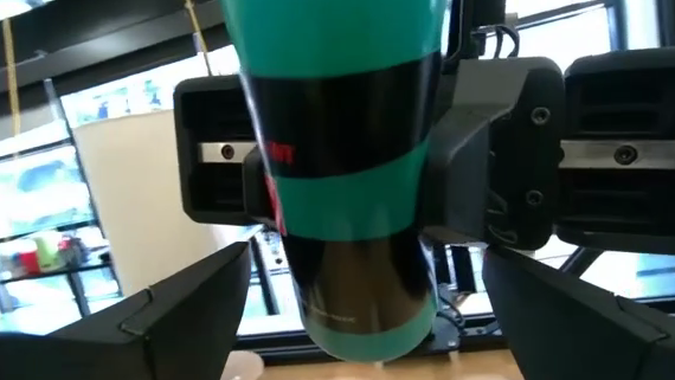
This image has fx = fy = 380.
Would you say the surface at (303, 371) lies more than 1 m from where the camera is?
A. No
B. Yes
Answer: A
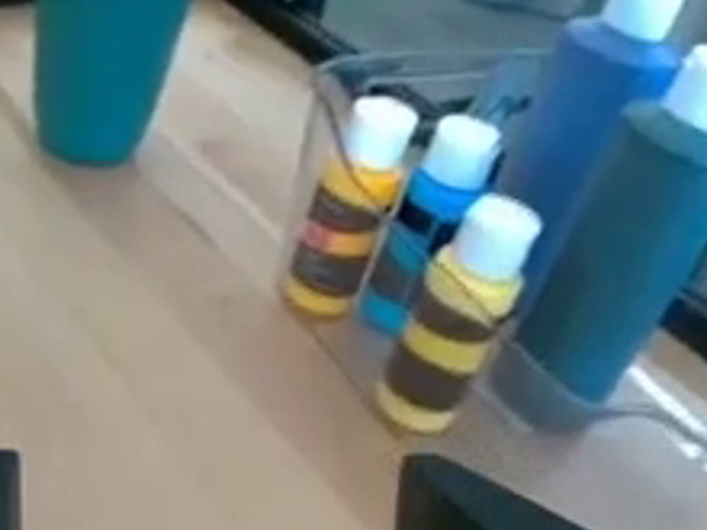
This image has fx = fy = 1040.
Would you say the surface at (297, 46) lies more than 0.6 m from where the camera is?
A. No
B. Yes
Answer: B
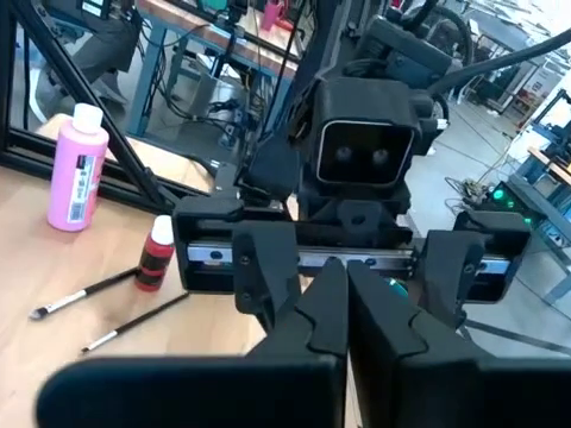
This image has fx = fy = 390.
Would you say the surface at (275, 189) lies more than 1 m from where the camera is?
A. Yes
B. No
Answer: B
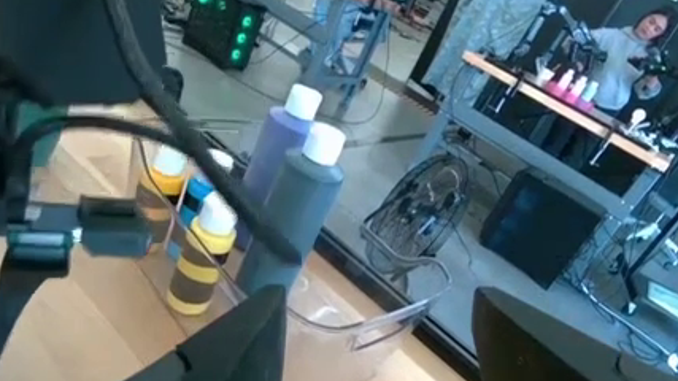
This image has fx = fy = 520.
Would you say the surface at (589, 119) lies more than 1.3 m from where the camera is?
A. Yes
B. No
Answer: A
